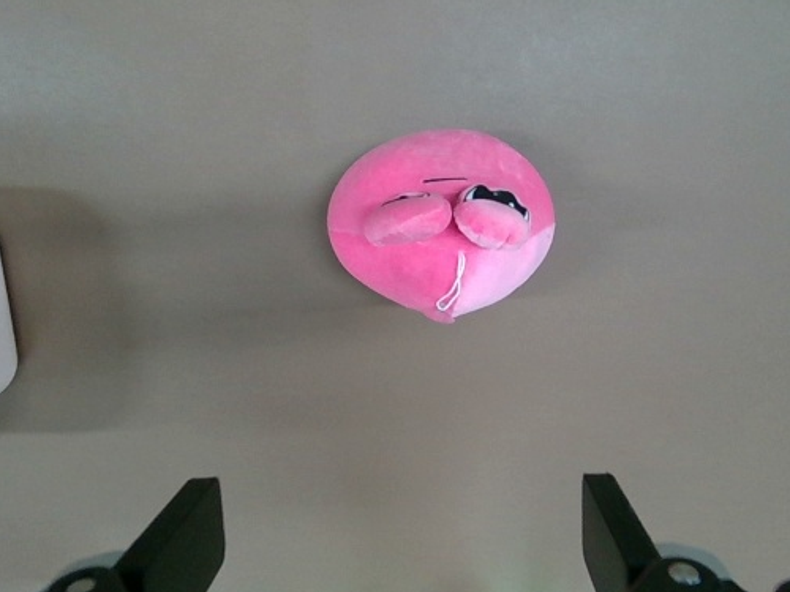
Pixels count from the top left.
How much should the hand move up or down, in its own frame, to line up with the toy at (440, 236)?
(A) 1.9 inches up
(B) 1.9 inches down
(A)
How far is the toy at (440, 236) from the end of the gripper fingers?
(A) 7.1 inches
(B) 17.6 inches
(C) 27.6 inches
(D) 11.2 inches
(D)
